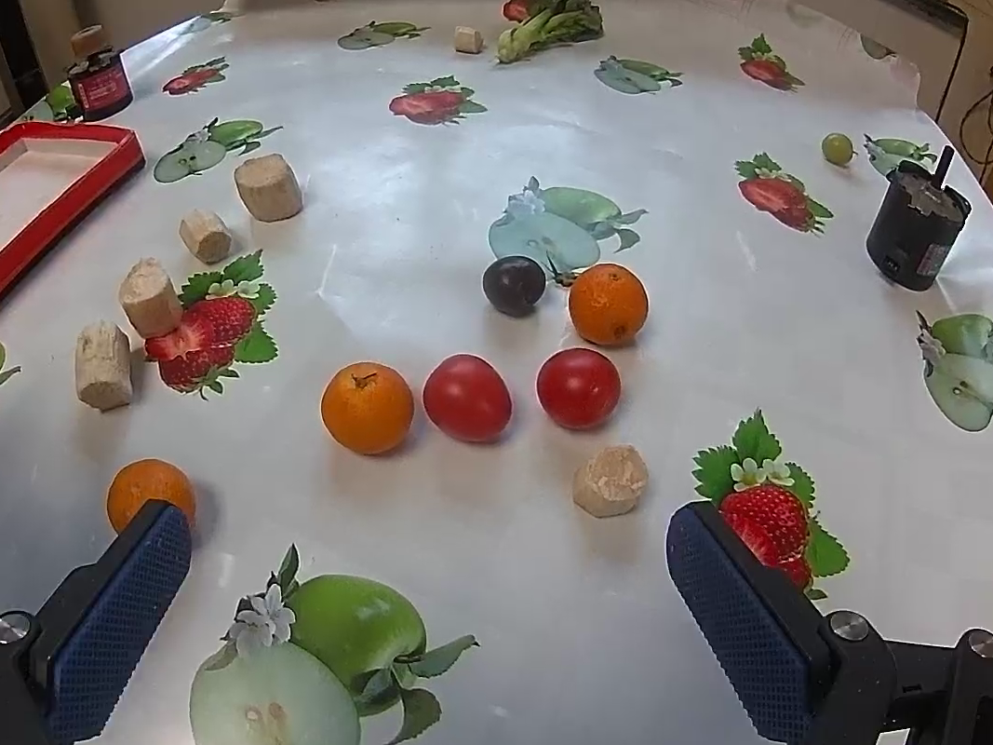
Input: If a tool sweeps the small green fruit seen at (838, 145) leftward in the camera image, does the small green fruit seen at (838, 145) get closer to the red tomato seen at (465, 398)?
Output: Yes.
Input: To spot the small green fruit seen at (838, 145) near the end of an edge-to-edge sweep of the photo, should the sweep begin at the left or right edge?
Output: Left.
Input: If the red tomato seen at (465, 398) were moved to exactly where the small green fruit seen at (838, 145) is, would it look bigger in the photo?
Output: No.
